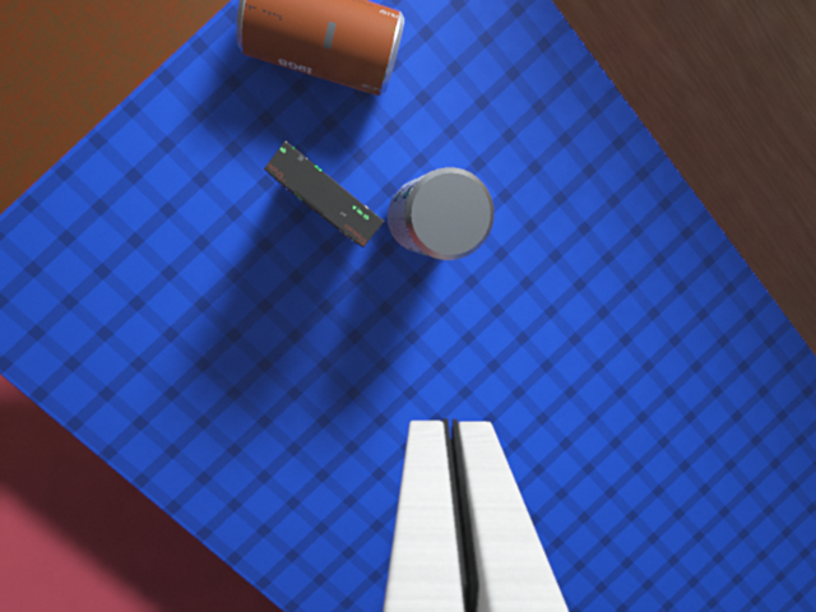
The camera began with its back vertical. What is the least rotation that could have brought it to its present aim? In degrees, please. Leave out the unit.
78
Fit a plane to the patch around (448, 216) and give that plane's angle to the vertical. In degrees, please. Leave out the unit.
90
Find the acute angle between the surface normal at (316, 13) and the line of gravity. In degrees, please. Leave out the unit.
5
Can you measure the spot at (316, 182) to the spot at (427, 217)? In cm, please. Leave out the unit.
8
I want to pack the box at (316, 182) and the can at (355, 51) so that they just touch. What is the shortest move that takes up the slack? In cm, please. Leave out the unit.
7
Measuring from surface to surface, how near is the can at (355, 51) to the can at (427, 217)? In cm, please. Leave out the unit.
7
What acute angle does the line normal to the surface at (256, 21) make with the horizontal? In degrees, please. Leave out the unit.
63
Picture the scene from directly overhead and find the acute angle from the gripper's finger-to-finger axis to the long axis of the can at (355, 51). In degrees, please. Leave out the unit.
14
